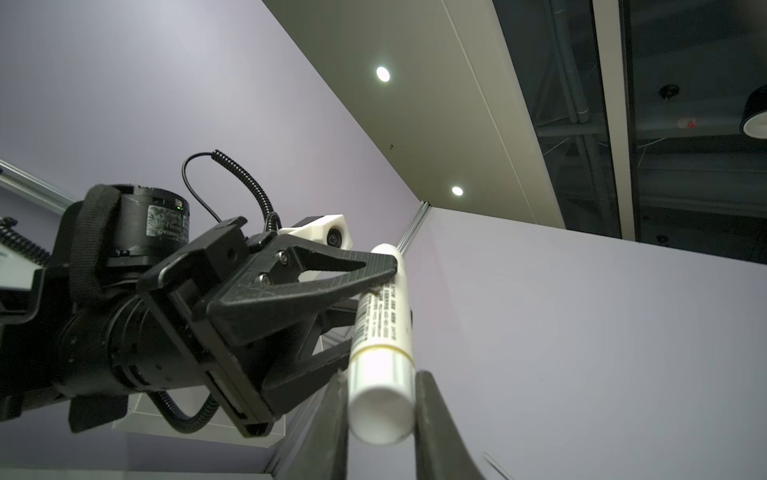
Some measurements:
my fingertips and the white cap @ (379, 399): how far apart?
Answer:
2.0 centimeters.
